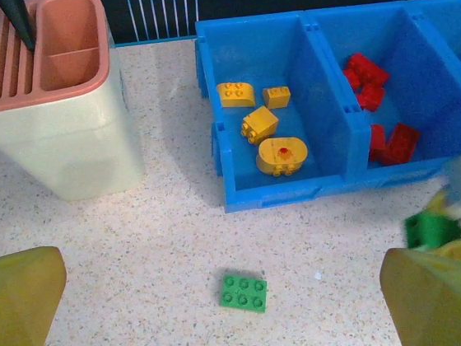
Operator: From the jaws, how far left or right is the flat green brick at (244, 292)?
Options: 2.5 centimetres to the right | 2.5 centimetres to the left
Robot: 2.5 centimetres to the right
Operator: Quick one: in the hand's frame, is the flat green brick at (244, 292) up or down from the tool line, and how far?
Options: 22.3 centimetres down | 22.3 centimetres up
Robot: 22.3 centimetres down
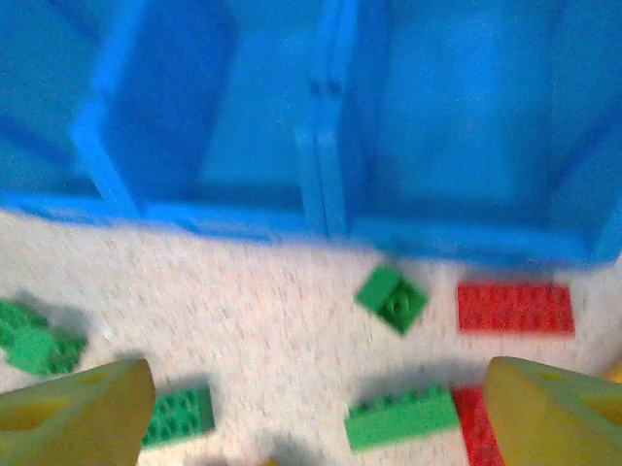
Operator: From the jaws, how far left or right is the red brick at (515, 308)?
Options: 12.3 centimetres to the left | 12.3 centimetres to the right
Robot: 12.3 centimetres to the right
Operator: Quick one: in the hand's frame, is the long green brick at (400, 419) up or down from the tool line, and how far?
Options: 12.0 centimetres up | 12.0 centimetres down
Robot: 12.0 centimetres down
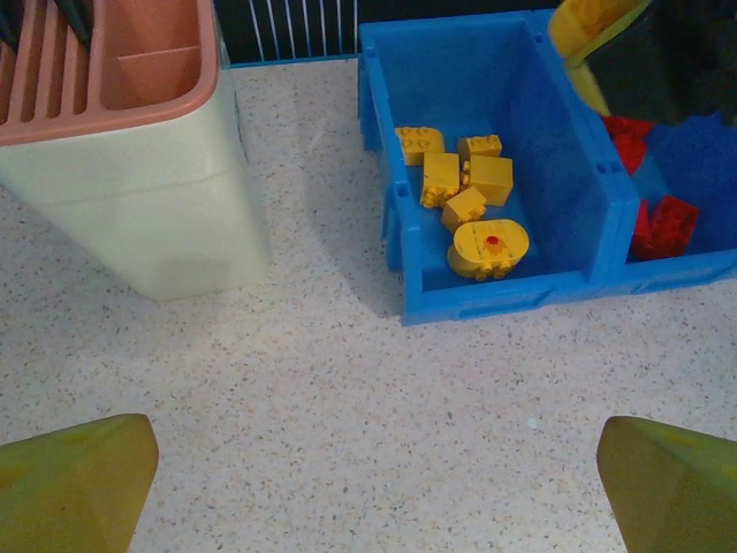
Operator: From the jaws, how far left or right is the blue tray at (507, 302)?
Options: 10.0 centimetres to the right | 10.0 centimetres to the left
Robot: 10.0 centimetres to the right
